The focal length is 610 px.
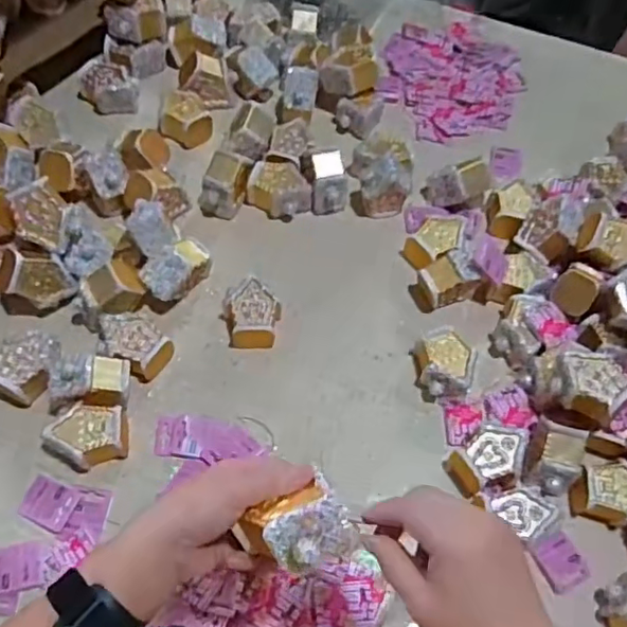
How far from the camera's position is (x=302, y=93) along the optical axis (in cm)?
89.7

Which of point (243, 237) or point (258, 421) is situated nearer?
point (258, 421)

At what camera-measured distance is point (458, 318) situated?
0.794m

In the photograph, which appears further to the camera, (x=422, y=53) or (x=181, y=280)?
(x=422, y=53)

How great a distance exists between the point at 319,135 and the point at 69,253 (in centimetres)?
42.3

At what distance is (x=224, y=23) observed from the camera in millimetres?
1006

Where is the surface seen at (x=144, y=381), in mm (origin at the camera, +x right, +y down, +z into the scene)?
(-199, 83, 710)

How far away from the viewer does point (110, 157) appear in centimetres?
80.2

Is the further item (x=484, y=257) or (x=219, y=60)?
(x=219, y=60)

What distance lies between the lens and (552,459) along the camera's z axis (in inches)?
25.63

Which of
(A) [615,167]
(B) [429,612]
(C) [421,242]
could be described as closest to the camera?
(B) [429,612]

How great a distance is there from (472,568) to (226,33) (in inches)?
35.82

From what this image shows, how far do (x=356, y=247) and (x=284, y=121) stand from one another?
0.238 meters

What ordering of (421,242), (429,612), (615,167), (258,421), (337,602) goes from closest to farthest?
(429,612) → (337,602) → (258,421) → (421,242) → (615,167)

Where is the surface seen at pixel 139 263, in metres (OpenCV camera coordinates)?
(-0.219, -0.060, 0.771)

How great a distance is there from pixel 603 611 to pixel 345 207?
0.592 meters

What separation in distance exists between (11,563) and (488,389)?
0.564 metres

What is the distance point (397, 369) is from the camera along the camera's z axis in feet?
2.437

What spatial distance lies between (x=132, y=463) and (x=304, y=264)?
33.9 centimetres

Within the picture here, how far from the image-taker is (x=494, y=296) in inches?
31.31

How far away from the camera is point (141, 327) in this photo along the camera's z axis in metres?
0.709

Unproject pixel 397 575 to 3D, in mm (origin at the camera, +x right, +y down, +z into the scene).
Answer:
(48, 150, 334)

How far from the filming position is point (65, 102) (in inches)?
38.38
